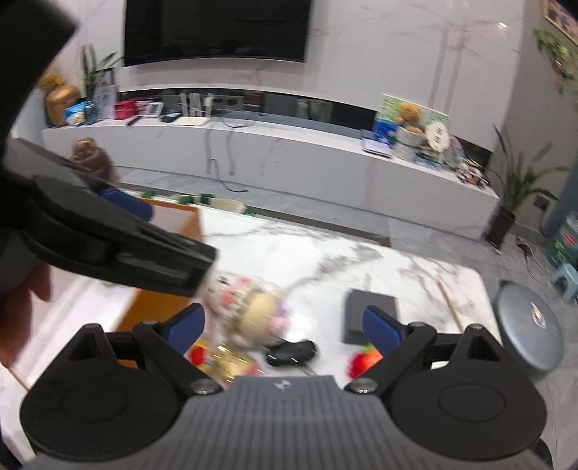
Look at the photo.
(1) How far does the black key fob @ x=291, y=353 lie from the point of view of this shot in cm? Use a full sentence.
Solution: From the viewpoint of this photo, the black key fob @ x=291, y=353 is 30.1 cm away.
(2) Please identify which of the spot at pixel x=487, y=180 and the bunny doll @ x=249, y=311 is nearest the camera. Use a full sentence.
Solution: Comparing the spot at pixel x=487, y=180 with the bunny doll @ x=249, y=311, the nearer to the camera is the bunny doll @ x=249, y=311.
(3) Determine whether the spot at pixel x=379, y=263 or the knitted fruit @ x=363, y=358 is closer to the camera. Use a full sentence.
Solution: Of the spot at pixel x=379, y=263 and the knitted fruit @ x=363, y=358, nearest the camera position is the knitted fruit @ x=363, y=358.
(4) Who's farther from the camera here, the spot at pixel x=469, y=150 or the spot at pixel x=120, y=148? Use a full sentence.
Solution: Of the two, the spot at pixel x=469, y=150 and the spot at pixel x=120, y=148, the farther is the spot at pixel x=120, y=148.
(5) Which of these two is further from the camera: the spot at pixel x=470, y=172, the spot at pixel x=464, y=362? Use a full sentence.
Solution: In terms of distance to the camera, between the spot at pixel x=470, y=172 and the spot at pixel x=464, y=362 the larger belongs to the spot at pixel x=470, y=172.
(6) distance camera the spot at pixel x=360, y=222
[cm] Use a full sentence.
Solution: The depth at the spot at pixel x=360, y=222 is 132.6 cm.
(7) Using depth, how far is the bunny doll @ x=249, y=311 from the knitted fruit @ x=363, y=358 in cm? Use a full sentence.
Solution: The distance from the bunny doll @ x=249, y=311 to the knitted fruit @ x=363, y=358 is 14.5 cm.
